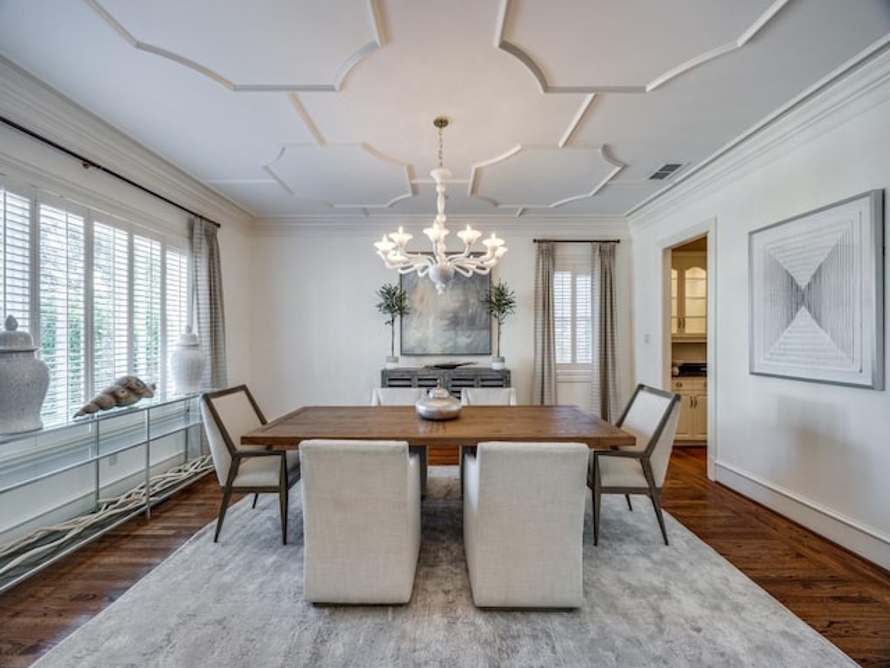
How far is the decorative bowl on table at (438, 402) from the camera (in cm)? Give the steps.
Edges: (415, 404), (462, 404)
True size ≈ 30.7 cm
Size in the image = 462 - 415 = 47 px
Focal length ≈ 390 px
Depth = focal length * true size / size in the image = 390 * 30.7 / 47 = 254.7 cm
